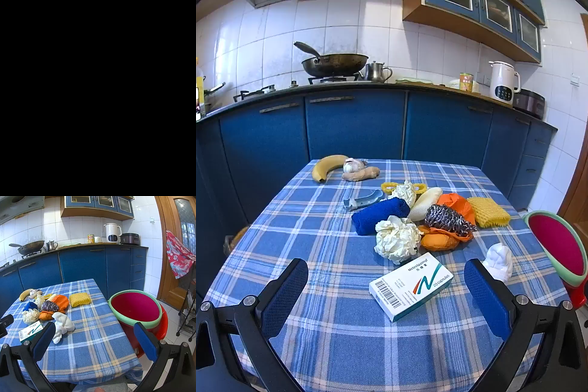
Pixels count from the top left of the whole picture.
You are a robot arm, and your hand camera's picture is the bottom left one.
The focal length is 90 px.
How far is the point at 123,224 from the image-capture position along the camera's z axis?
1.320 m

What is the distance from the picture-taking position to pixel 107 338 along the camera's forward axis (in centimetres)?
21.0

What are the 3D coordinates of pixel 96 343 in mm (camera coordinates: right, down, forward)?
(-2, 118, 197)

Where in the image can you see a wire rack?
(195,298)

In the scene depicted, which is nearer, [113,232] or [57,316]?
[57,316]

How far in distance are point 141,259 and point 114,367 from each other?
4.555 feet

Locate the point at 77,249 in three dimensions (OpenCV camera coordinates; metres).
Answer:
(-0.179, -0.398, 0.741)

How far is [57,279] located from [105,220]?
1.274 meters

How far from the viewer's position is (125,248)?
98.3 cm

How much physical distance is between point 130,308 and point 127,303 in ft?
0.119

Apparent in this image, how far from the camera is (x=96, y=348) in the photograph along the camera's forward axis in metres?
0.187

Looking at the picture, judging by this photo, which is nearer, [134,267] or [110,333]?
[110,333]

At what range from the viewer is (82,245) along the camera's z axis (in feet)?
2.407

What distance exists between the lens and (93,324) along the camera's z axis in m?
0.257

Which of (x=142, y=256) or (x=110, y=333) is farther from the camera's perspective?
(x=142, y=256)

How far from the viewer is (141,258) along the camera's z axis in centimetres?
119.0

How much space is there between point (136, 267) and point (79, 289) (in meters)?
1.024

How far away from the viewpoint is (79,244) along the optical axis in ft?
2.399

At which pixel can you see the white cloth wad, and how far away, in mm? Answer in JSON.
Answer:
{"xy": [63, 326], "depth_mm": 213}
